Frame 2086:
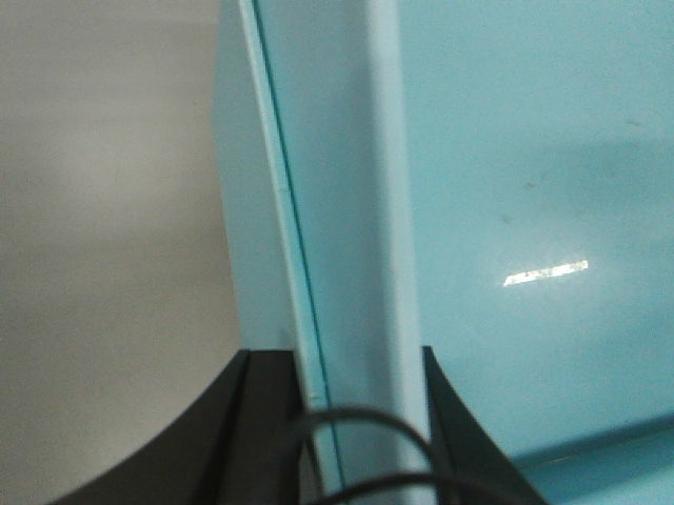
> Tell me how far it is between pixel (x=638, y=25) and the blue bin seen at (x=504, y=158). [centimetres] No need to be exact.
9
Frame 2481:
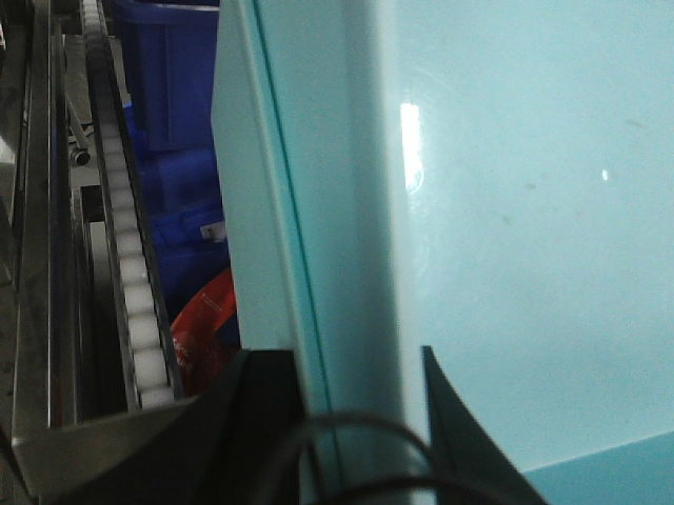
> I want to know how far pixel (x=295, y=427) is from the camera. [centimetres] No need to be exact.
9
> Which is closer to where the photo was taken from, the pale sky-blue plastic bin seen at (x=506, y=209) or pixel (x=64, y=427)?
pale sky-blue plastic bin seen at (x=506, y=209)
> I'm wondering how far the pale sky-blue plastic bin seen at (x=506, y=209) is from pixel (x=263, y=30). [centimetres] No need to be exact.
12
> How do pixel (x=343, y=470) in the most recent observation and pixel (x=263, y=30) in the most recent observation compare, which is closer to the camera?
pixel (x=343, y=470) in the most recent observation
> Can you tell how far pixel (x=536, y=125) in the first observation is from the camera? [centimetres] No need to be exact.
19
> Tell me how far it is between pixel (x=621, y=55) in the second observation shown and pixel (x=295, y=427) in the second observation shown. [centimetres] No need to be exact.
21
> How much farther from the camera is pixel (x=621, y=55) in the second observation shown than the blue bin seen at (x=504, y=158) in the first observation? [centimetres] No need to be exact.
3
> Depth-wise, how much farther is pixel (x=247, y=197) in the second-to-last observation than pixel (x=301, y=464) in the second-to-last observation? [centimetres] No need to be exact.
5
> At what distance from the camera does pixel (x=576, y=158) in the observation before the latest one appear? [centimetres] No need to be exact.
20
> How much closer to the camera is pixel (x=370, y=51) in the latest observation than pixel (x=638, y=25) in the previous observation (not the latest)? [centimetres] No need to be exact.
13
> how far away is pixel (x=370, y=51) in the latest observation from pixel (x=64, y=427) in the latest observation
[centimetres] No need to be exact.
35
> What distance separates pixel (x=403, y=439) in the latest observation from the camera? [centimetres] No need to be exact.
9
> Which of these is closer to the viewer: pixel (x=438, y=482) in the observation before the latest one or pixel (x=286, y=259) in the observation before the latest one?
pixel (x=438, y=482) in the observation before the latest one
